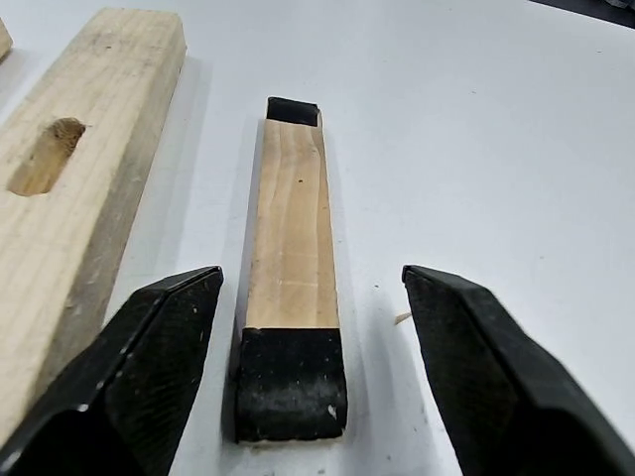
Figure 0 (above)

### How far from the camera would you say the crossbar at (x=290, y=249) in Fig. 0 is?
about 106 millimeters

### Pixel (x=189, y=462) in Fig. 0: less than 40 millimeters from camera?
no

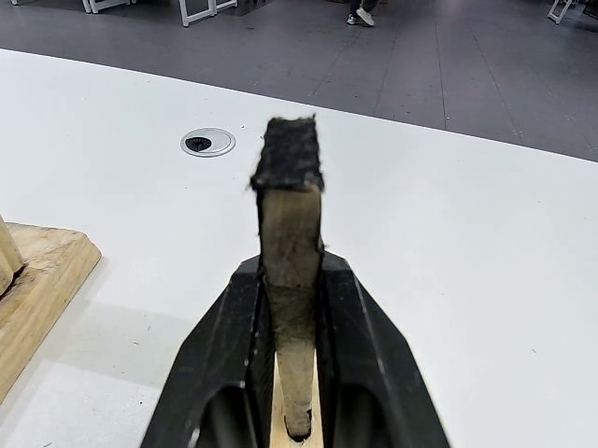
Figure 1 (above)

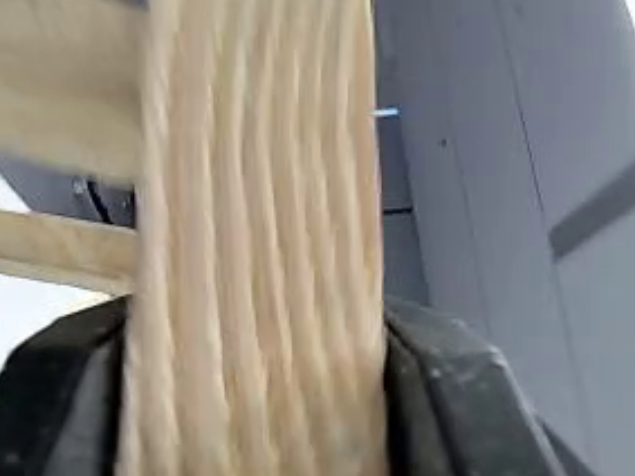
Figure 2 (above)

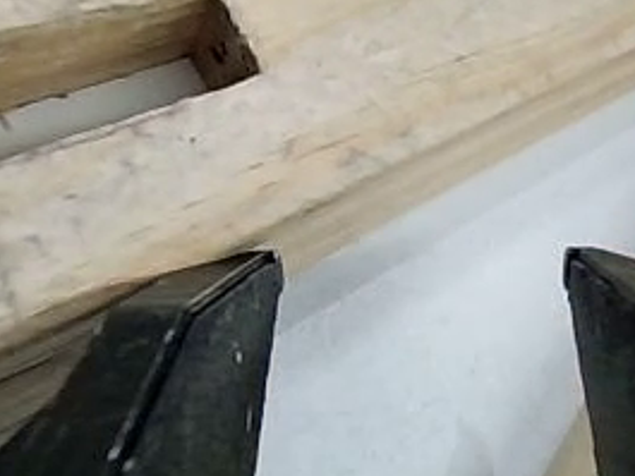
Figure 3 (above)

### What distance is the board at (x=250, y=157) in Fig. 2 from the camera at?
about 84 millimeters

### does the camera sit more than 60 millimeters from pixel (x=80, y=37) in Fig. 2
yes

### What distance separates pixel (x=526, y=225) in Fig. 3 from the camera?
about 133 millimeters

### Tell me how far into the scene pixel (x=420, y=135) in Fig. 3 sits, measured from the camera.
about 103 millimeters

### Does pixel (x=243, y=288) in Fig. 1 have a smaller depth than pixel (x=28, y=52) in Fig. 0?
yes

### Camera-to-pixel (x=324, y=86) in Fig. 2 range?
about 90 millimeters

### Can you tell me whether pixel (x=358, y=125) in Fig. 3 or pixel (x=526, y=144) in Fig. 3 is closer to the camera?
pixel (x=358, y=125) in Fig. 3

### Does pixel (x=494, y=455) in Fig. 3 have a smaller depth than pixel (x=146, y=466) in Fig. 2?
no

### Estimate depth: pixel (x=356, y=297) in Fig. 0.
about 115 millimeters

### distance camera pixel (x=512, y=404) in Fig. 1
about 163 millimeters

